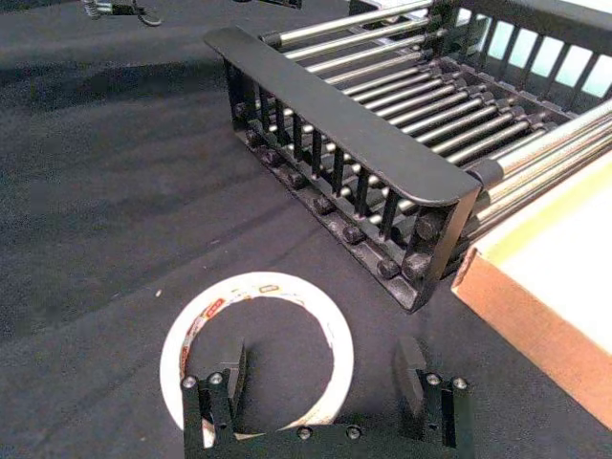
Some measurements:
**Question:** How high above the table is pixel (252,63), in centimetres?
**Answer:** 8.7 cm

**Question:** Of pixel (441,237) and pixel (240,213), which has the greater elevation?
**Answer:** pixel (441,237)

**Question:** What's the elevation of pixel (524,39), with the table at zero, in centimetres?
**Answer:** 3.0 cm

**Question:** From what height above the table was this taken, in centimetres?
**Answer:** 18.0 cm

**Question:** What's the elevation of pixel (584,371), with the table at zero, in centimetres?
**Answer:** 2.1 cm

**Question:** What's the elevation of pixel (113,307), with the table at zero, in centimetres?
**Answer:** 0.0 cm

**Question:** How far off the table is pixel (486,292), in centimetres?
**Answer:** 1.9 cm

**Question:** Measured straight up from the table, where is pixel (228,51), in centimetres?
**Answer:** 8.7 cm

